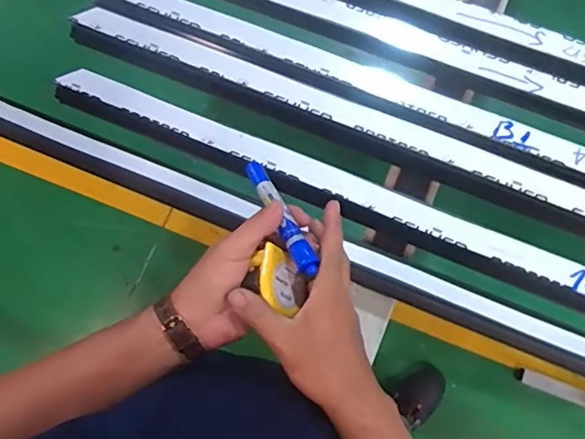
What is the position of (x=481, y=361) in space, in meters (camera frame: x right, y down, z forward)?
(0.534, 0.400, 1.496)

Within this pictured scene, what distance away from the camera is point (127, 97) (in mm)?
864

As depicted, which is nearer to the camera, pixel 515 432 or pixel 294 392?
pixel 294 392

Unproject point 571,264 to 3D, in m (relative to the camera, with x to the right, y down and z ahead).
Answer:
(0.403, 0.065, 0.761)

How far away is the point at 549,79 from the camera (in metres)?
0.813

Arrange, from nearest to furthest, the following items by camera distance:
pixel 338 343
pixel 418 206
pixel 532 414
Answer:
pixel 338 343, pixel 418 206, pixel 532 414

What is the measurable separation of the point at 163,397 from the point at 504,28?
2.462 ft

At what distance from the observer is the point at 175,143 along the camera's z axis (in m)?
0.886

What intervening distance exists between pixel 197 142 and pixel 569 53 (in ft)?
1.959

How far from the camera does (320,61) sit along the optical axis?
845mm

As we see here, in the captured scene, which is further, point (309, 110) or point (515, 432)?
point (515, 432)

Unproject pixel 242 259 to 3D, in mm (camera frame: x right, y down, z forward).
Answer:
(-45, 36, 482)

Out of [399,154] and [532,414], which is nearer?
[399,154]

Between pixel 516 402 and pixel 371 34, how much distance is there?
1.130 m

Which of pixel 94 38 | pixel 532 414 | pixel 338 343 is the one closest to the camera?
pixel 338 343

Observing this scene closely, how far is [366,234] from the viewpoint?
85.5 cm

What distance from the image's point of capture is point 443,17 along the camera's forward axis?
855 millimetres

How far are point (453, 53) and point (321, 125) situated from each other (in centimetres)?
23.5

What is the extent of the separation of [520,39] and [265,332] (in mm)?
659

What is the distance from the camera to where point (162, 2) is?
3.017ft

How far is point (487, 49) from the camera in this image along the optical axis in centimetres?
83.2

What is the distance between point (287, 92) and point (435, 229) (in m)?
0.314

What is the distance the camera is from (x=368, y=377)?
0.430m
